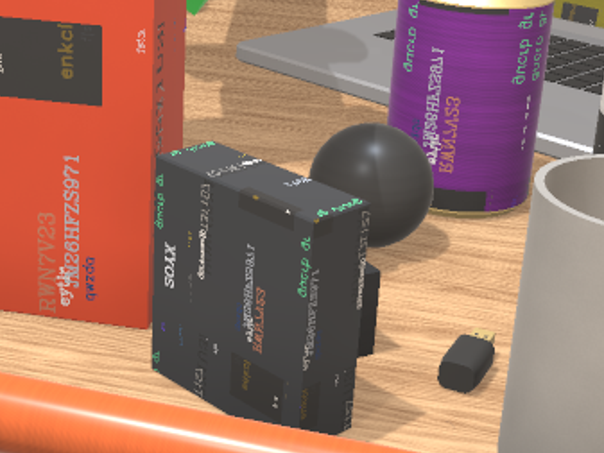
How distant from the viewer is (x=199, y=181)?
0.41 meters

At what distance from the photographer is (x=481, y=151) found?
590 millimetres

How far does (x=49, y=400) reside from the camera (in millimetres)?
381

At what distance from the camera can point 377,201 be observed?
0.53 m

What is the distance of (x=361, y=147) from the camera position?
53.8 cm

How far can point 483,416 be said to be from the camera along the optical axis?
0.44 meters

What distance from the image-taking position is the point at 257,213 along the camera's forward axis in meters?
0.39
